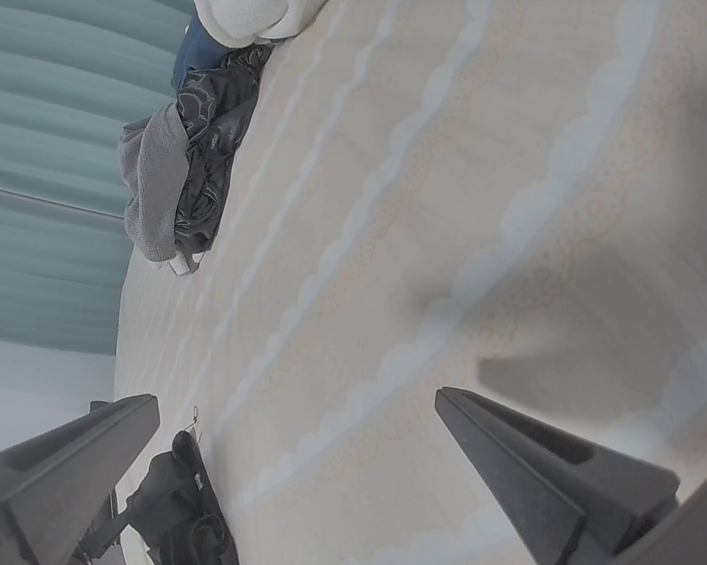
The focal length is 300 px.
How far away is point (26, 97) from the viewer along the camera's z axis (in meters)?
0.720

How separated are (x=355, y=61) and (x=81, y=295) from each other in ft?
8.174

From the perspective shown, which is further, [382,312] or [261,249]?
[261,249]

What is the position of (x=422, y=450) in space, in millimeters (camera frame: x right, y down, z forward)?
(32, 73, 128)

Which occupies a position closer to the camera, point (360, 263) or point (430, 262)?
point (430, 262)

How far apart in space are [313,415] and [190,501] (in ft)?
0.705

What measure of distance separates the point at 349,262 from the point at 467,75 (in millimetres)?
115

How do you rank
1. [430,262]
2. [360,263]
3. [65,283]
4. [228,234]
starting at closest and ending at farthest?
1. [430,262]
2. [360,263]
3. [228,234]
4. [65,283]

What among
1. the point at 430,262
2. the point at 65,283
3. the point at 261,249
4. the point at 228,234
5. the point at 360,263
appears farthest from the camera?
the point at 65,283

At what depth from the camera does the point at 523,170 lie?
0.357ft

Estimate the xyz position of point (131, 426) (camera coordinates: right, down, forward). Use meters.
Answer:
(-0.058, 0.042, 0.066)

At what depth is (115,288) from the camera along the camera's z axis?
5.890ft

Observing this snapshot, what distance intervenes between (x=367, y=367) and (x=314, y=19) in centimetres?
32.1

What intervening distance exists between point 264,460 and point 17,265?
2.370 metres

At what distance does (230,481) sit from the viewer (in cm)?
24.3

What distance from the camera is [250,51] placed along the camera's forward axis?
0.994ft

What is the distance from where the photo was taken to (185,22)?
0.906 meters

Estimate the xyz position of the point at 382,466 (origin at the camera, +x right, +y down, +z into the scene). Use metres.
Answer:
(0.017, 0.089, 0.140)

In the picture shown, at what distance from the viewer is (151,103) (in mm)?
1097

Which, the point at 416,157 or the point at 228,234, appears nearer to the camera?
the point at 416,157

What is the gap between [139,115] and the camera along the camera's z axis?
1103 millimetres

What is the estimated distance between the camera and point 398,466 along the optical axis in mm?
134

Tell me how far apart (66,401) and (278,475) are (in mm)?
2941
